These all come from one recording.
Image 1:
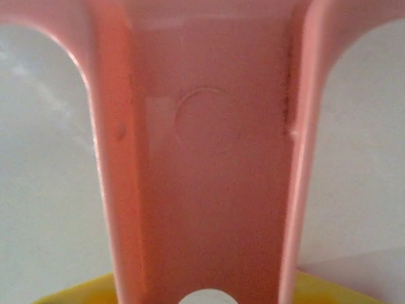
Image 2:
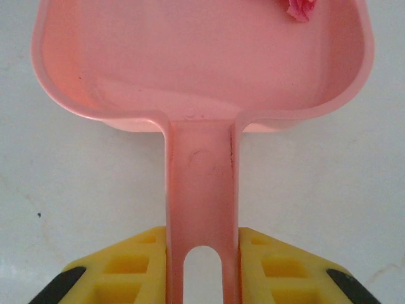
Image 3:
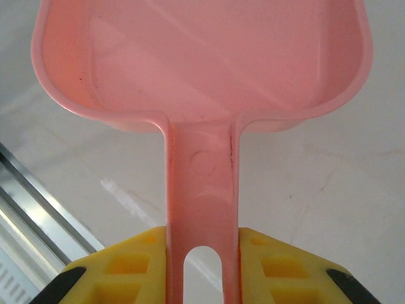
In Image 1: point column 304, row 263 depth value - 12.0 centimetres
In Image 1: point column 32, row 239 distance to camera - 11.6 centimetres
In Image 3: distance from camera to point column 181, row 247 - 8.1 centimetres
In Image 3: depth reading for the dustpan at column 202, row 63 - 12.7 centimetres
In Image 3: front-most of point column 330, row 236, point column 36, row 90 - point column 330, row 236
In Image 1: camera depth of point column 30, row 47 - 9.3 centimetres
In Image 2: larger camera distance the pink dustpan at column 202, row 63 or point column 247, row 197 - point column 247, row 197
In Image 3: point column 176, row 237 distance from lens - 8.1 centimetres
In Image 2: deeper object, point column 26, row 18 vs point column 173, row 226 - point column 26, row 18
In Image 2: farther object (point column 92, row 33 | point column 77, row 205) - point column 77, row 205
